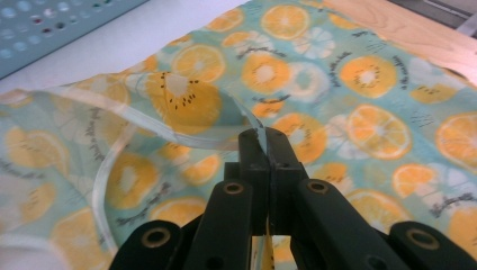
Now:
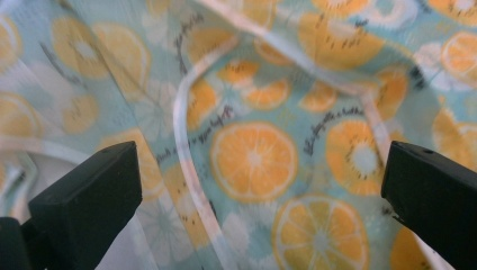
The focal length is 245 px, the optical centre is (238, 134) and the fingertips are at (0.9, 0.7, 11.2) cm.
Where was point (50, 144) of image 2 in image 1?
[9, 236]
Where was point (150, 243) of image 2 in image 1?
out of view
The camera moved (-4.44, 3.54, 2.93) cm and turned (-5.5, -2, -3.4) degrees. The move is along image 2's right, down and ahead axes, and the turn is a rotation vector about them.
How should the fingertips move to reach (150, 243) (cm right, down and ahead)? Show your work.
Match in image 1: out of view, so can't triangulate
Depth by eye ≈ 13.3 cm
Right of the camera = (x - centre x) · depth / focal length = (150 - 238) · 13.3 / 245 = -4.8 cm
Down from the camera = (y - centre y) · depth / focal length = (243 - 134) · 13.3 / 245 = 5.9 cm
Offset = (right, down, depth) - fingertips = (-4.8, 5.9, 13.3) - (0.9, 0.7, 11.2) = (-5.7, 5.2, 2.1) cm
Between the fingers? no
